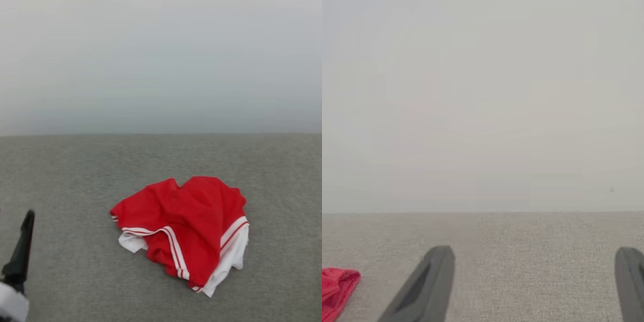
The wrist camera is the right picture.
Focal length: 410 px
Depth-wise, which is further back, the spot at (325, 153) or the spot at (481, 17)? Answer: the spot at (325, 153)
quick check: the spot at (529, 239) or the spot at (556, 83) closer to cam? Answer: the spot at (529, 239)
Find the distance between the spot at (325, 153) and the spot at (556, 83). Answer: about 35.9 cm
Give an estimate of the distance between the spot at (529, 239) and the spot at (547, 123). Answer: about 24.1 cm
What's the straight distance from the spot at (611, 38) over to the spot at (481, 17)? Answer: about 17.7 cm
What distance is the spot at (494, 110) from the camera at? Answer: about 60.2 cm
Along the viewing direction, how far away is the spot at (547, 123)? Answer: about 59.9 cm
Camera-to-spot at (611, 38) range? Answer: about 54.9 cm
